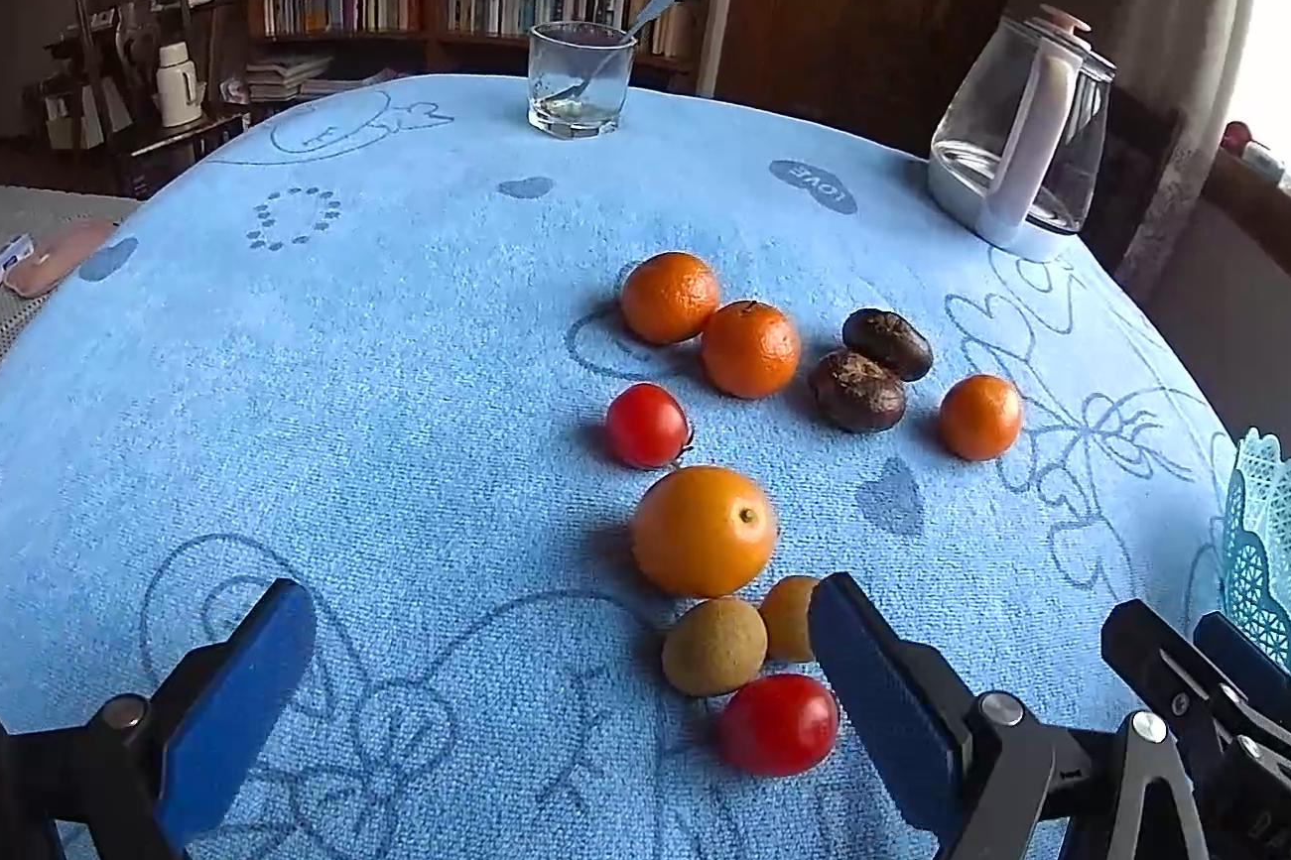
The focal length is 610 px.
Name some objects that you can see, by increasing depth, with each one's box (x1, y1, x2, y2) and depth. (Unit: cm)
1. red tomato: [718, 674, 839, 776]; 12.3 cm
2. orange fruit: [630, 465, 778, 599]; 14.7 cm
3. red tomato: [605, 383, 692, 469]; 19.1 cm
4. orange fruit: [938, 374, 1023, 461]; 20.3 cm
5. dark brown mushroom: [808, 349, 906, 432]; 21.0 cm
6. orange fruit: [701, 301, 801, 399]; 21.7 cm
7. dark brown mushroom: [842, 308, 933, 381]; 22.7 cm
8. orange fruit: [620, 252, 720, 346]; 23.2 cm
9. glass kettle: [929, 5, 1114, 262]; 29.9 cm
10. clear drinking glass: [528, 22, 635, 139]; 38.1 cm

